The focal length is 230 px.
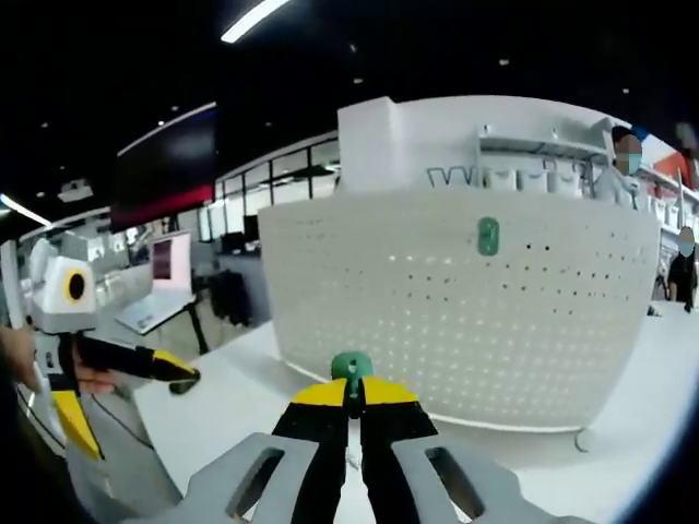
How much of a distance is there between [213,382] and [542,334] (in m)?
0.645

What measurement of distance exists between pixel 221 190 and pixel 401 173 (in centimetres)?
487.2

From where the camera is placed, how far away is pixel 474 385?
0.287m

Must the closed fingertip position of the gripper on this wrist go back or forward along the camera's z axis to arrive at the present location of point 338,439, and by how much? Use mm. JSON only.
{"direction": "back", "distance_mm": 71}

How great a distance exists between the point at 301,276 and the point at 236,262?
2.494 m

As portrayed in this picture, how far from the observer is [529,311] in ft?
0.746

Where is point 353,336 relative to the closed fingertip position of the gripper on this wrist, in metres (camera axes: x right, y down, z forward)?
(-0.012, 0.059, 0.259)

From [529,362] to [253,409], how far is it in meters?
0.485

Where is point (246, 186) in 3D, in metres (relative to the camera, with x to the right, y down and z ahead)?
(-2.527, -1.985, 4.794)

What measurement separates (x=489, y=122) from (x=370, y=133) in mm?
1468

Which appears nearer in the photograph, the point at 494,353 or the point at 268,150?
the point at 494,353

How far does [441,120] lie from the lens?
7.235 ft

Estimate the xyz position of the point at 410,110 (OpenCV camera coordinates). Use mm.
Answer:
(713, -2015, 2359)

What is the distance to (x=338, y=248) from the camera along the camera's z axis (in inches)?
14.13

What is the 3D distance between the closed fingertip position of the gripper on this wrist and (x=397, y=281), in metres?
0.202

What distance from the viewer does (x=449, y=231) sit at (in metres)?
0.265

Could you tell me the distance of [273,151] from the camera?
157.89 inches

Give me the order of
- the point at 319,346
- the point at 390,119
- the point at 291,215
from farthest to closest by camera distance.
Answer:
1. the point at 390,119
2. the point at 319,346
3. the point at 291,215

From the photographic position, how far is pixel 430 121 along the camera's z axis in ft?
7.477

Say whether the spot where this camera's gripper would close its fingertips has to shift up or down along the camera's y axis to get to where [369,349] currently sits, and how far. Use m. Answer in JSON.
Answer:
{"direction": "down", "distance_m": 0.079}

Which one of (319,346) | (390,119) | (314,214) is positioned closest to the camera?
(314,214)

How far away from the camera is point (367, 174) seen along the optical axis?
2.644 meters

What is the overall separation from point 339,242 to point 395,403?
0.295 m

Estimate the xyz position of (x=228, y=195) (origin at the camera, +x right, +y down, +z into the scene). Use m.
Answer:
(-3.100, -1.850, 4.958)

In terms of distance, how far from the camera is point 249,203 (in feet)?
15.785

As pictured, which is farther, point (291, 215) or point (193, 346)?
point (193, 346)
